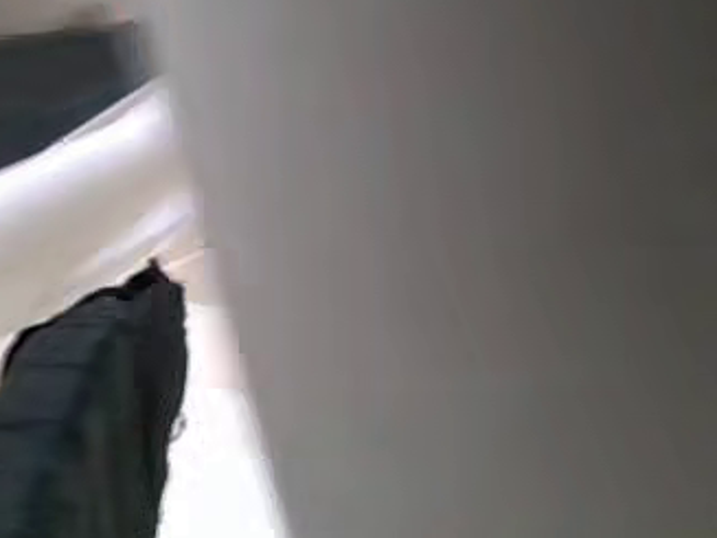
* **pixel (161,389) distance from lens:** 3.4 inches
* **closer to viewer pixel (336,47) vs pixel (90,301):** pixel (336,47)
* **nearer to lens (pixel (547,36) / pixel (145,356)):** pixel (547,36)
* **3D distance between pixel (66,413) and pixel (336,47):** 1.5 inches
